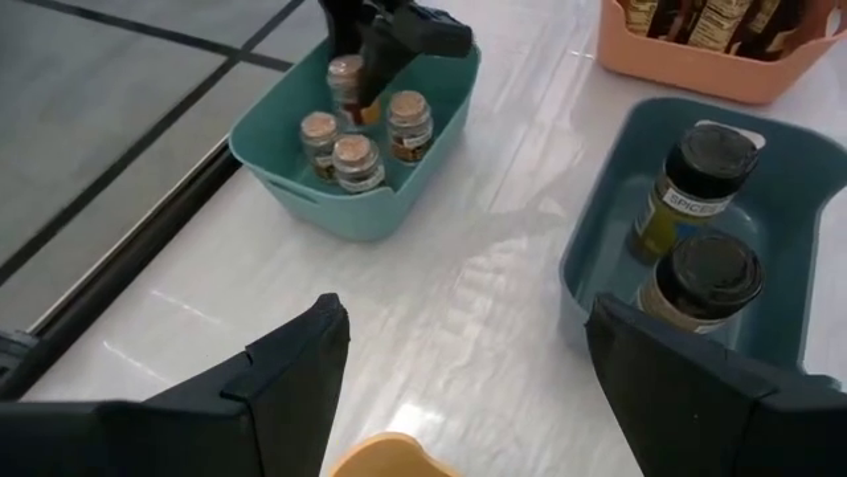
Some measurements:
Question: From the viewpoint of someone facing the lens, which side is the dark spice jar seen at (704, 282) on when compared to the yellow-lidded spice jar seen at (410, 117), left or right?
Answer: Left.

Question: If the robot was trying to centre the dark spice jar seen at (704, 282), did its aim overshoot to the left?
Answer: Yes.

